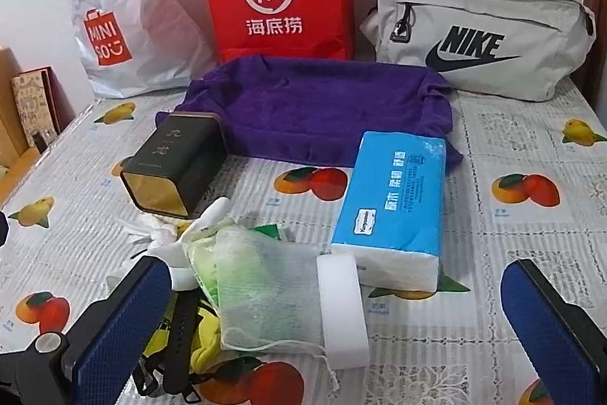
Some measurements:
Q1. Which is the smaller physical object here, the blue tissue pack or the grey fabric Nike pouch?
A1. blue tissue pack

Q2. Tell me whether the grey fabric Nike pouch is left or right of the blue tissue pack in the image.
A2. right

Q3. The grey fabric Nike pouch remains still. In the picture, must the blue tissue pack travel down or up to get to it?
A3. up

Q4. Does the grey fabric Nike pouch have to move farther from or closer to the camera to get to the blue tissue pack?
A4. closer

